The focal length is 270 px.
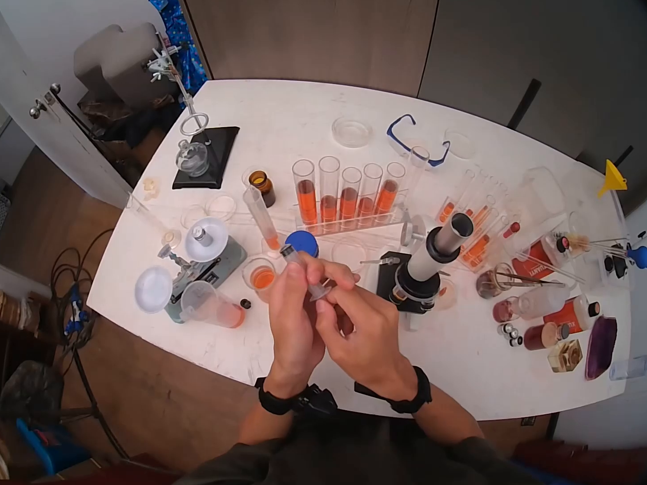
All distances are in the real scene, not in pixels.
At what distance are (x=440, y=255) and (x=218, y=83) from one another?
842 mm

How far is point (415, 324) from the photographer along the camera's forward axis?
0.436 meters

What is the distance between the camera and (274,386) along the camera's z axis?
27.2 centimetres

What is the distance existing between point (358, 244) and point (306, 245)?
0.139m

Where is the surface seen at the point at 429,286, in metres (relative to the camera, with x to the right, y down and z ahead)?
(0.131, 0.054, 0.315)

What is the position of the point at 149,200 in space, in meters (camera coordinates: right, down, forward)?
(-0.418, -0.101, 0.554)

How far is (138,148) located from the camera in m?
1.030

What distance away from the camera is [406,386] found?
261mm

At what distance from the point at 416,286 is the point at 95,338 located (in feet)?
5.273

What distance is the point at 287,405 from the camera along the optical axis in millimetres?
290

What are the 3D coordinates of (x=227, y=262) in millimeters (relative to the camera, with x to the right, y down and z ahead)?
(-174, 36, 471)

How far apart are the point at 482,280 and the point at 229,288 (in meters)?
0.479

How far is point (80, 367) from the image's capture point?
79.9cm

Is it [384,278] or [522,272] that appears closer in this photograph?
[384,278]

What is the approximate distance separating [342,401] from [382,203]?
0.342 m

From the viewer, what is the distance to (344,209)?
0.472 meters

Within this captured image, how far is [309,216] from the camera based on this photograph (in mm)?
472

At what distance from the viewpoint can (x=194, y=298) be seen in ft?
1.451

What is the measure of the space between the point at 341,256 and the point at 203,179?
1.173 feet

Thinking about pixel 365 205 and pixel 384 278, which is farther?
pixel 365 205
